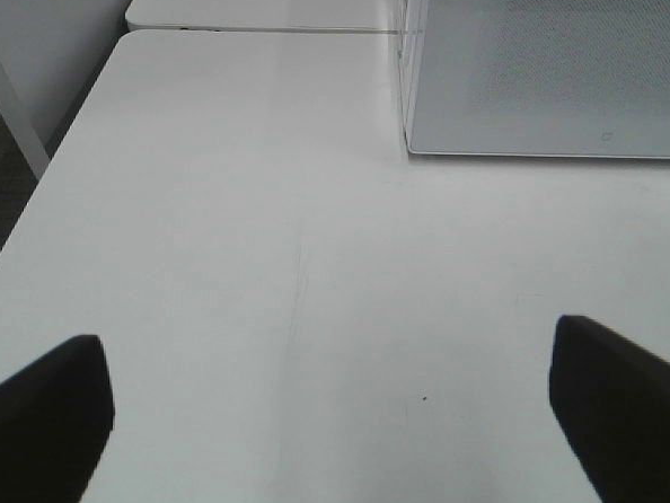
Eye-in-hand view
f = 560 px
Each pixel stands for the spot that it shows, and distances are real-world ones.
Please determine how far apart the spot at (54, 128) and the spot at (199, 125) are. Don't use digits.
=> Seven inches.
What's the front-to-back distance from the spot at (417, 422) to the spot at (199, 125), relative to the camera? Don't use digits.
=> Eight inches.
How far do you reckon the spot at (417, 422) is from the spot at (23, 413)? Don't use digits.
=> Thirteen inches.
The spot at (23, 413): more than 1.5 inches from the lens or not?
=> Yep.
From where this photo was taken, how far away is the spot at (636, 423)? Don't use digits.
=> Four inches.
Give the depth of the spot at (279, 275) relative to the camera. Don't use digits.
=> Eighteen inches.
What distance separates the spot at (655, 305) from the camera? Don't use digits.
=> Seventeen inches.
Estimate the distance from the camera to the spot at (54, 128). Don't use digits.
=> Twenty-four inches.
